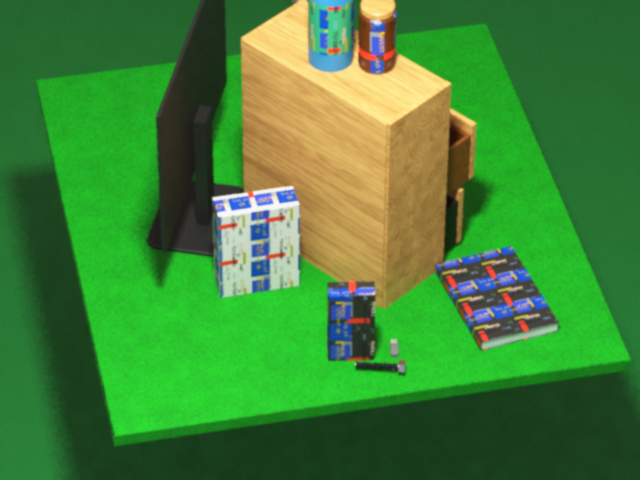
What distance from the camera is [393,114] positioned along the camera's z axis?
16.985ft

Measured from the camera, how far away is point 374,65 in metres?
5.25

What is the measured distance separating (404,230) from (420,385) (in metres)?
0.31

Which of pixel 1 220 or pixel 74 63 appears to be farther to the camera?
pixel 74 63

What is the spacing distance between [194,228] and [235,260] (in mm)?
228

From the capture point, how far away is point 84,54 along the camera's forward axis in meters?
7.11

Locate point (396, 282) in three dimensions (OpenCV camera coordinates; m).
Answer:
(0.152, 0.084, 5.447)

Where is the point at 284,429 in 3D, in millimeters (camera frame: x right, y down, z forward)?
(-79, 420, 6090)

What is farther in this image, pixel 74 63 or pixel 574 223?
pixel 74 63

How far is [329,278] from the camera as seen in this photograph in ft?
18.14

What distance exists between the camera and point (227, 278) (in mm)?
5455

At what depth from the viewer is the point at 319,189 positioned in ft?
17.76

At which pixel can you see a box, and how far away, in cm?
[350,320], 528.0 cm

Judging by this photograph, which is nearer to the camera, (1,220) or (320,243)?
(320,243)

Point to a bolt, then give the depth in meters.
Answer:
(387, 366), 5.317 meters

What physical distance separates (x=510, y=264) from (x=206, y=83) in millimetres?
714

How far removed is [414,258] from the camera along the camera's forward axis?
5.46 meters

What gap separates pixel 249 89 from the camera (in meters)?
5.41

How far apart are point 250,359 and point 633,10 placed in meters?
2.30
